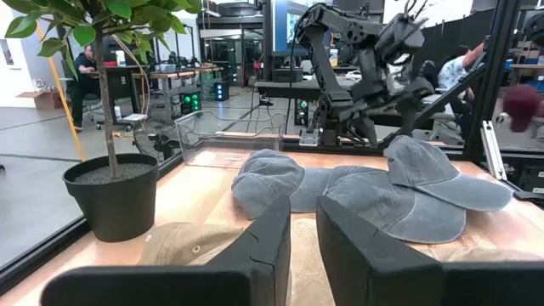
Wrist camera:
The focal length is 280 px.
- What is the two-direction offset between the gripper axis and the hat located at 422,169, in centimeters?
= 22.1 right, 11.1 down
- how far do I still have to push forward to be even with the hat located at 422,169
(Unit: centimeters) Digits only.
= 30.1
